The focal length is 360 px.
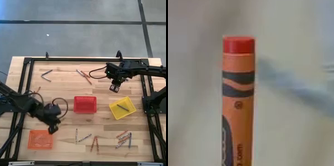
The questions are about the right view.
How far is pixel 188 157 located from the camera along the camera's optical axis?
23.3cm

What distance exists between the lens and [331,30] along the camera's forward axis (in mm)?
306

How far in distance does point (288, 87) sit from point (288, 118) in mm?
24

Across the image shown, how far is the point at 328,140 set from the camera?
284 millimetres

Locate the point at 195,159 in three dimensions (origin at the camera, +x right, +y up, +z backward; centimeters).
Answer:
(-3.7, -5.1, -23.5)

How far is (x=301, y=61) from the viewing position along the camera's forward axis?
0.287m

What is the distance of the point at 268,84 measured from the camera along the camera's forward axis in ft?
0.888

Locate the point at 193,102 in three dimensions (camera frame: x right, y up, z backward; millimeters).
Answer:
(-40, -13, -243)

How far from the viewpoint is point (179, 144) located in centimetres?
23.2

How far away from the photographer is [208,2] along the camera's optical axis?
0.263 m

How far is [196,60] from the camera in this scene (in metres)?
0.250

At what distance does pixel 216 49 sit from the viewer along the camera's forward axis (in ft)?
0.848

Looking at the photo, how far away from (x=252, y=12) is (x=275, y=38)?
2.6 cm

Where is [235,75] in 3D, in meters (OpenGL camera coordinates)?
(-0.004, 0.002, -0.091)
